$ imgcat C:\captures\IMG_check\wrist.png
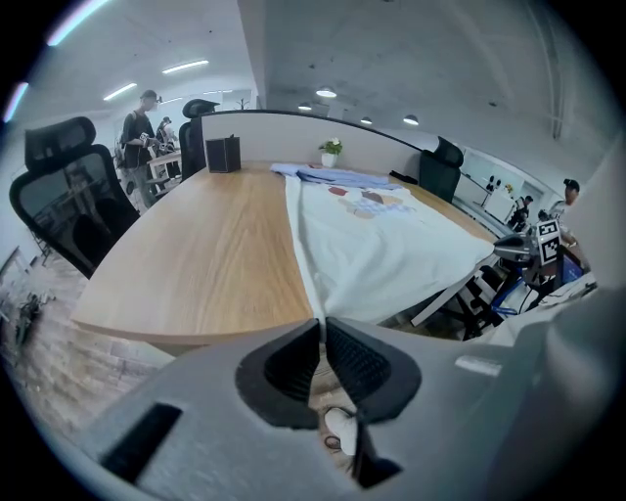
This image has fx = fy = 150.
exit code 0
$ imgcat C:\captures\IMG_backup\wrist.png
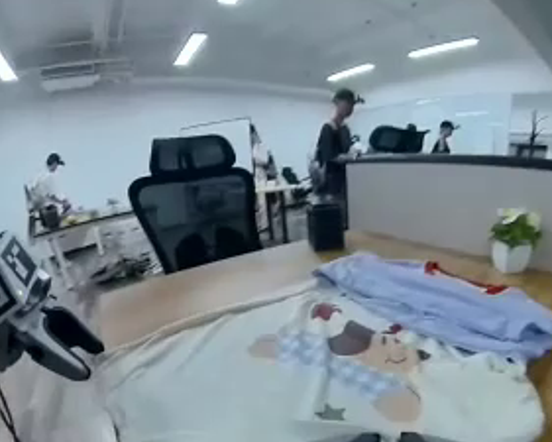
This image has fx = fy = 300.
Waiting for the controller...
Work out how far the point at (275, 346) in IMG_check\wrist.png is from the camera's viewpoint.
65 mm.
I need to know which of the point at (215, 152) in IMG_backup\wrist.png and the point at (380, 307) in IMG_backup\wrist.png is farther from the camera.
The point at (215, 152) in IMG_backup\wrist.png.
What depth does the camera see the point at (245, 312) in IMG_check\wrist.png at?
111 mm.
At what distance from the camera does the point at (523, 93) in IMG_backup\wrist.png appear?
3572 mm.
